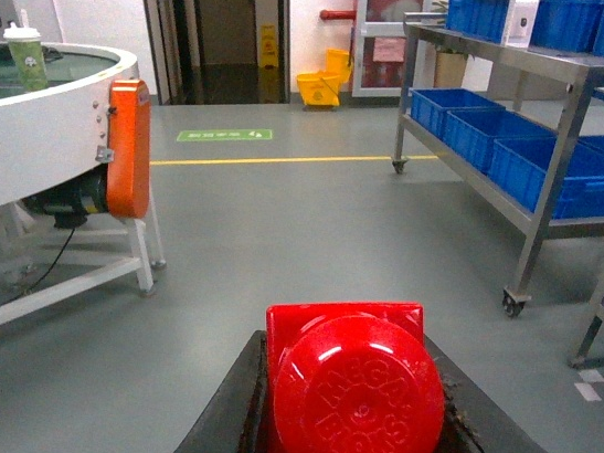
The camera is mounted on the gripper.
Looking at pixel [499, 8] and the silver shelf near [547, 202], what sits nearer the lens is the silver shelf near [547, 202].
